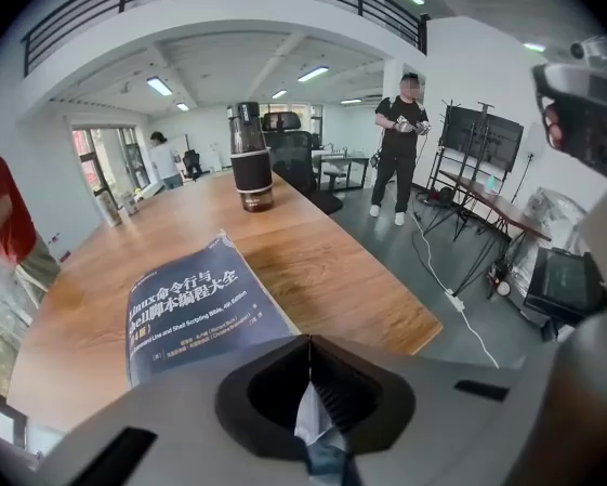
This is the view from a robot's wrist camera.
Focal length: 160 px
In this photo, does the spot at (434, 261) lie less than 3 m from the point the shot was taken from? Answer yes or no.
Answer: Yes.
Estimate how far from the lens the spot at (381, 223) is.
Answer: Roughly 1.922 m.
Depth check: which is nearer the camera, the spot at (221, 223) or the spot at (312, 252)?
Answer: The spot at (312, 252).
